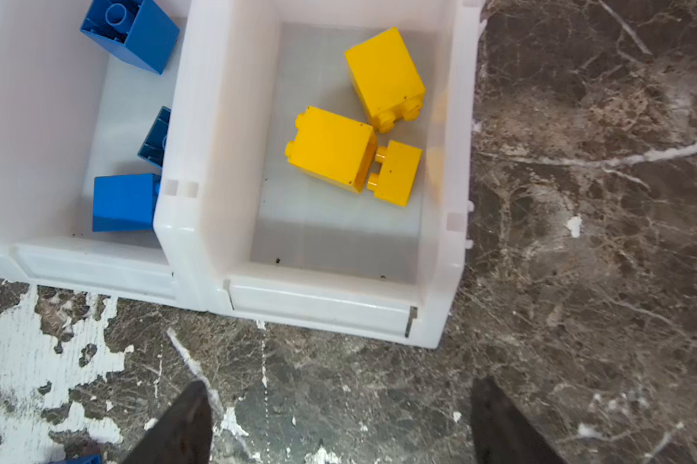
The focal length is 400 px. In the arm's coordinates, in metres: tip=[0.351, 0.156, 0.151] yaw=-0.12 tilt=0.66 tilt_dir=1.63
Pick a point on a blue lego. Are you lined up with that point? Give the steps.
Blue lego: at (125, 24)
Spot straight below the gripper: (362, 325)
Error right in the image: about -0.135 m
Error up in the image: about 0.155 m
Image right, in the arm's axes = (cos(yaw), sin(yaw)) = (cos(-0.12), sin(-0.12)) = (0.993, -0.120)
Image up, in the arm's axes = (-sin(yaw), cos(yaw)) = (0.120, 0.993)
Move = error right * image right + error up * image up = -0.135 * (0.993, -0.120) + 0.155 * (0.120, 0.993) = (-0.115, 0.170) m
Target = tip + move = (0.351, 0.156) + (-0.115, 0.170) = (0.236, 0.326) m
Distance to move = sqrt((-0.115)^2 + 0.170^2) = 0.205 m
Lined up (within 0.02 m)? 0.205 >= 0.02, so no
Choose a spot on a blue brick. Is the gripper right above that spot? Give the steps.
Blue brick: at (125, 195)
Spot straight below the gripper: (362, 325)
Error right in the image: about -0.142 m
Error up in the image: about 0.064 m
Image right, in the arm's axes = (cos(yaw), sin(yaw)) = (cos(-0.12), sin(-0.12)) = (0.993, -0.120)
Image up, in the arm's axes = (-sin(yaw), cos(yaw)) = (0.120, 0.993)
Move = error right * image right + error up * image up = -0.142 * (0.993, -0.120) + 0.064 * (0.120, 0.993) = (-0.133, 0.081) m
Target = tip + move = (0.351, 0.156) + (-0.133, 0.081) = (0.218, 0.237) m
Distance to move = sqrt((-0.133)^2 + 0.081^2) = 0.156 m
Lined up (within 0.02 m)? 0.156 >= 0.02, so no
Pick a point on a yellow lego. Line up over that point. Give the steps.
Yellow lego: at (382, 72)
Spot straight below the gripper: (362, 325)
Error right in the image: about 0.012 m
Error up in the image: about 0.122 m
Image right, in the arm's axes = (cos(yaw), sin(yaw)) = (cos(-0.12), sin(-0.12)) = (0.993, -0.120)
Image up, in the arm's axes = (-sin(yaw), cos(yaw)) = (0.120, 0.993)
Move = error right * image right + error up * image up = 0.012 * (0.993, -0.120) + 0.122 * (0.120, 0.993) = (0.027, 0.120) m
Target = tip + move = (0.351, 0.156) + (0.027, 0.120) = (0.378, 0.276) m
Distance to move = sqrt(0.027^2 + 0.120^2) = 0.123 m
Lined up to begin with (within 0.02 m)? 0.123 >= 0.02, so no
